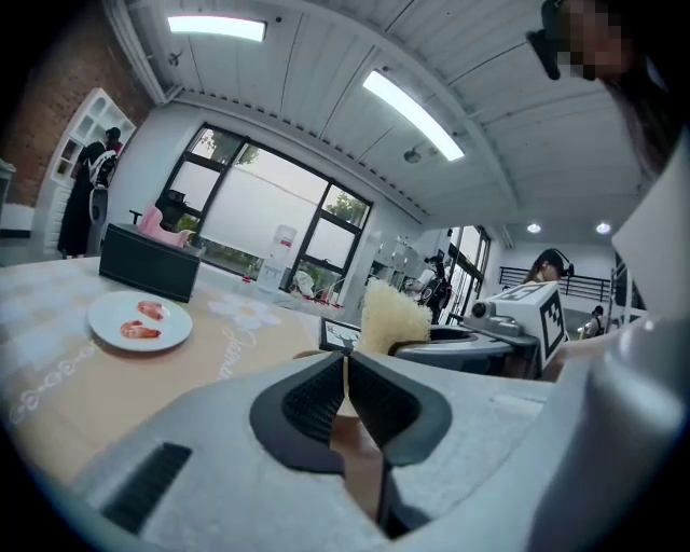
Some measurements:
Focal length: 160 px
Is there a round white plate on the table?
Yes, there is a round white plate on the table.
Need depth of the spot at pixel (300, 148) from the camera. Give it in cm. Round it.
229 centimetres
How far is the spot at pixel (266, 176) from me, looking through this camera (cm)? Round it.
241 centimetres
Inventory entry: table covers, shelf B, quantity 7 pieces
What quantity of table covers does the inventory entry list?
The entry lists 7 pieces.
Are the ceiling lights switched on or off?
Switched on
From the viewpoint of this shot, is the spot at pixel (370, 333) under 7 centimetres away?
nope
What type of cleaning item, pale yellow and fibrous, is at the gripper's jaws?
Scrubber
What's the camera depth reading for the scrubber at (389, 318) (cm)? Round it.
12 centimetres
